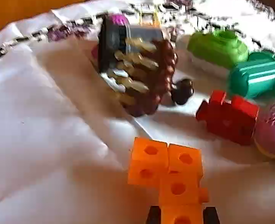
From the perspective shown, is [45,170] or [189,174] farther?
[45,170]

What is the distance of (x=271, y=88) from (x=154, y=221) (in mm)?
178

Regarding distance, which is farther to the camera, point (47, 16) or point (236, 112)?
point (47, 16)

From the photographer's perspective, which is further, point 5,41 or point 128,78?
point 5,41

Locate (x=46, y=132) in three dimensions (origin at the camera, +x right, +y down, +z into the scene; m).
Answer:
(-0.073, 0.014, 0.177)

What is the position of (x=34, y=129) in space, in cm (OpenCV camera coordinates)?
(-8.5, 1.1, 18.0)

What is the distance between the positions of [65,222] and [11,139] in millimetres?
89

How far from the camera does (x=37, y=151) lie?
0.539ft

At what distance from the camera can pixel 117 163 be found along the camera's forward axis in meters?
0.16

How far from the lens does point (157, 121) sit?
18.4cm

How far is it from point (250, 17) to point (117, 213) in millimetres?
396

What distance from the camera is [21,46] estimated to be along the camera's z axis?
28.3 centimetres

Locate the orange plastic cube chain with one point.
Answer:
[174, 187]

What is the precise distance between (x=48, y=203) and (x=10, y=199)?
0.03 meters

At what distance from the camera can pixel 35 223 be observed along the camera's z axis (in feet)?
0.41

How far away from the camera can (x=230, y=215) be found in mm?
127

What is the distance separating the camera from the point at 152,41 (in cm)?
17.2

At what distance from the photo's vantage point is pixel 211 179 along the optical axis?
0.15 m
